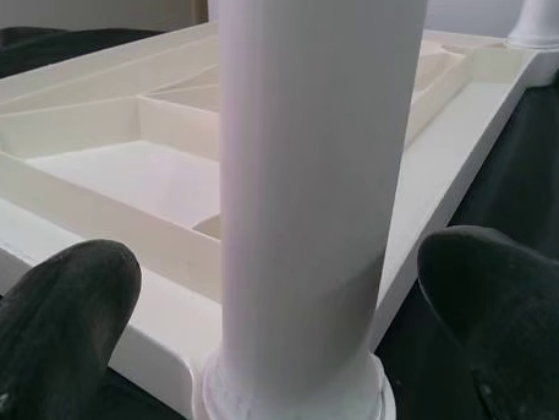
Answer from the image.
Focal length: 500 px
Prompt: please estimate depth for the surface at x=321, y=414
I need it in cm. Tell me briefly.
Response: Somewhere near 9.6 cm.

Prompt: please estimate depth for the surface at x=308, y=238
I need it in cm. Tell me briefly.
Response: Somewhere near 8.2 cm.

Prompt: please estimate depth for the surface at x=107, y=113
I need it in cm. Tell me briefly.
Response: Somewhere near 30.6 cm.

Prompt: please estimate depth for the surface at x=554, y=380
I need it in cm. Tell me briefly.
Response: Somewhere near 6.7 cm.

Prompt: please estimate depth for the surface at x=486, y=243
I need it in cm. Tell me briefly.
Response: Somewhere near 8.3 cm.

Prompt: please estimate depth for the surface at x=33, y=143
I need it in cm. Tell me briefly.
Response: Somewhere near 29.0 cm.

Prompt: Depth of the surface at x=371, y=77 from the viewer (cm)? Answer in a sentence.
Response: I'd say 7.3 cm.

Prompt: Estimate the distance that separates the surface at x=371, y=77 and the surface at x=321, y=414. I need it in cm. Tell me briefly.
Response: Straight line: 6.2 cm.

